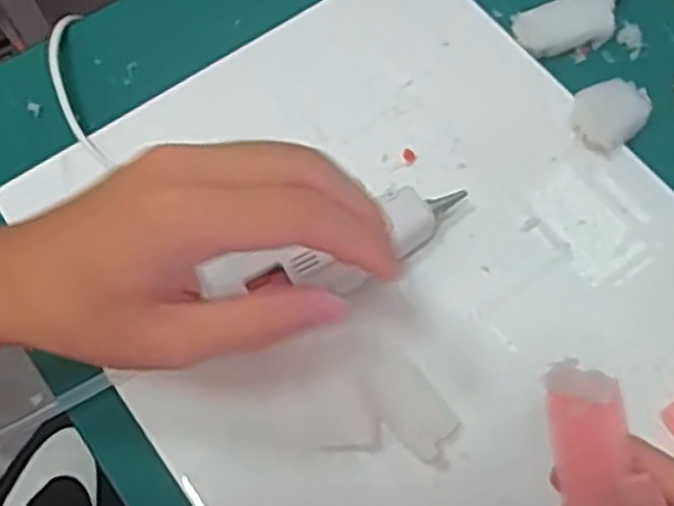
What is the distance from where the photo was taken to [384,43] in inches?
18.96

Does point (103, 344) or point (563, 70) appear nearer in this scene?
point (103, 344)

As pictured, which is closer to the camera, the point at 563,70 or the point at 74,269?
the point at 74,269

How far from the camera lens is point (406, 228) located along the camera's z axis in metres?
0.398

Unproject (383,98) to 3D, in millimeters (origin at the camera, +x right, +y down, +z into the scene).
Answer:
(28, -89, 465)

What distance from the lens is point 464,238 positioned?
0.421 m

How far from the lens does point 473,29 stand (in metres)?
0.482

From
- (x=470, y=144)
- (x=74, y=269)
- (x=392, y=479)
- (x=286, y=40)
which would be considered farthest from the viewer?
(x=286, y=40)

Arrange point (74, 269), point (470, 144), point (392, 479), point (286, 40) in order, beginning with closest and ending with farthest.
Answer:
1. point (74, 269)
2. point (392, 479)
3. point (470, 144)
4. point (286, 40)

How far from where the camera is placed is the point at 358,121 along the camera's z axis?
18.10 inches

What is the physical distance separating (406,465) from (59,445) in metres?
0.273

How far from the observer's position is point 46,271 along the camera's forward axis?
0.864ft

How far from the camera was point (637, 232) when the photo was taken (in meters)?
0.417

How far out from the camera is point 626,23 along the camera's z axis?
0.480 m

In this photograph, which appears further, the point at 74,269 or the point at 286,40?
the point at 286,40

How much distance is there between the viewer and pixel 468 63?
471mm

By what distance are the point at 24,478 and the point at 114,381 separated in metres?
0.185

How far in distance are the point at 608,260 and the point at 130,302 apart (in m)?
0.260

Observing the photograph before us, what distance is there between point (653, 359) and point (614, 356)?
0.062 ft

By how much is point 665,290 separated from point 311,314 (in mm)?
214

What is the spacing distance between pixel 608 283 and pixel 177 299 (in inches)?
9.40

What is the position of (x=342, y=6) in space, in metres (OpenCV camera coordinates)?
(0.004, -0.151, 0.502)

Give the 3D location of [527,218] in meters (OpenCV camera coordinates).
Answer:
(0.104, -0.019, 0.424)
